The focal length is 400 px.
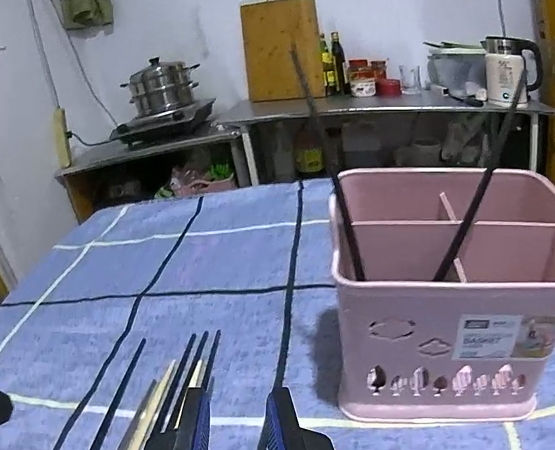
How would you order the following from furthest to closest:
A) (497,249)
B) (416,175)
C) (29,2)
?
(29,2), (416,175), (497,249)

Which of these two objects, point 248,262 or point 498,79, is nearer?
point 248,262

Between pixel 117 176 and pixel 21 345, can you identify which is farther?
pixel 117 176

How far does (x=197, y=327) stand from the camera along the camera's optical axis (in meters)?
0.356

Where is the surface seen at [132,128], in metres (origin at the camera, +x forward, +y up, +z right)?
(1.347, 0.362, -0.503)

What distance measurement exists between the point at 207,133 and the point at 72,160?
581 millimetres

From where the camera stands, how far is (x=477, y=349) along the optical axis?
0.667 feet

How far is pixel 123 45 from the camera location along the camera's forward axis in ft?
5.294

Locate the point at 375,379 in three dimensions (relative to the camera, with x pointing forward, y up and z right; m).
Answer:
(0.233, -0.094, 0.063)

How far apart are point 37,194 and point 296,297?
1.282 metres

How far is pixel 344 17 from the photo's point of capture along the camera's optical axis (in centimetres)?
148.7

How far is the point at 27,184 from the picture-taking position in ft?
4.044

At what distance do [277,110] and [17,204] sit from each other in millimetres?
950

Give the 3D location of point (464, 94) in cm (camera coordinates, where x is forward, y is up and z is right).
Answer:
(131.4, 50.4, 68.6)

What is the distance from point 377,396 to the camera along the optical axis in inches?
9.27

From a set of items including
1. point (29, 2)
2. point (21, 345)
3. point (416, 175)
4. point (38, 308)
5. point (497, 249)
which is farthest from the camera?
point (29, 2)

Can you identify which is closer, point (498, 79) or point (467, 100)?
point (498, 79)

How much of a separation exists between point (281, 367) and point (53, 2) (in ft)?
5.908

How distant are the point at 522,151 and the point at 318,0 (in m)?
0.980

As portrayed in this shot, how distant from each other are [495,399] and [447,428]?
38 millimetres

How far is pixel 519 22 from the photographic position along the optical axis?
1.354 m

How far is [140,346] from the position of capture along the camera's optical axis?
13.49 inches

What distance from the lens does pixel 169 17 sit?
61.32 inches
